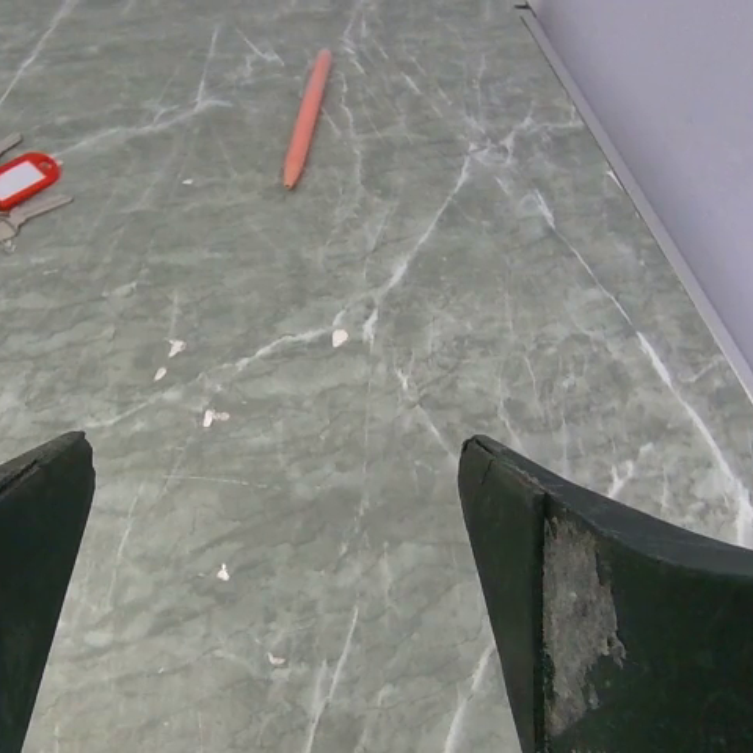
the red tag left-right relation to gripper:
left
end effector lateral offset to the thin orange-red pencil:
right: 0.1in
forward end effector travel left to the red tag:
8.3in
